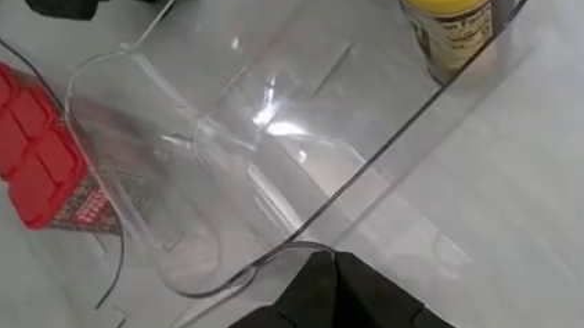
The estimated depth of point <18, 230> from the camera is 17.6 inches.
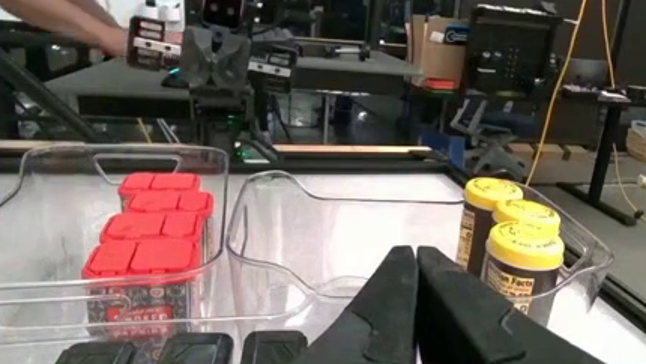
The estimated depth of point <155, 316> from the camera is 12.3 inches.
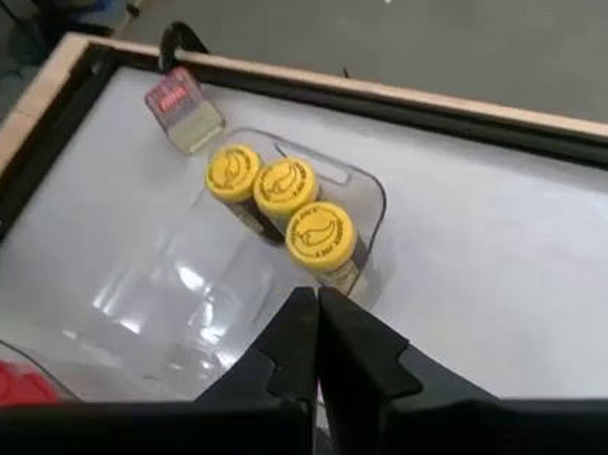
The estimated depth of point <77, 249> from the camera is 22.0 inches.
